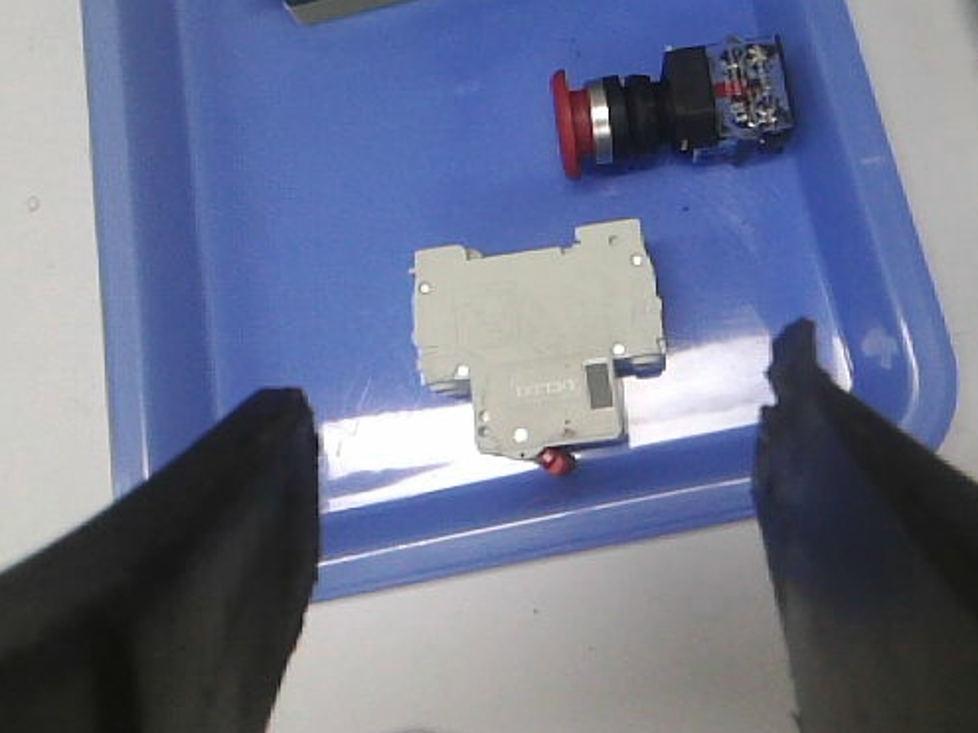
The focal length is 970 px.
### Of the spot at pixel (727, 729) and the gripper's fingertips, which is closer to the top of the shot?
the gripper's fingertips

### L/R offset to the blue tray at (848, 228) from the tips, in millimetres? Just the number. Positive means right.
+101

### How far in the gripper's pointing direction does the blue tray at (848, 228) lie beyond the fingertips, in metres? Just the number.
0.188

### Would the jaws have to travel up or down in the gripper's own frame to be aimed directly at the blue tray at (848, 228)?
down

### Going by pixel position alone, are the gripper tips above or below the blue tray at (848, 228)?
below

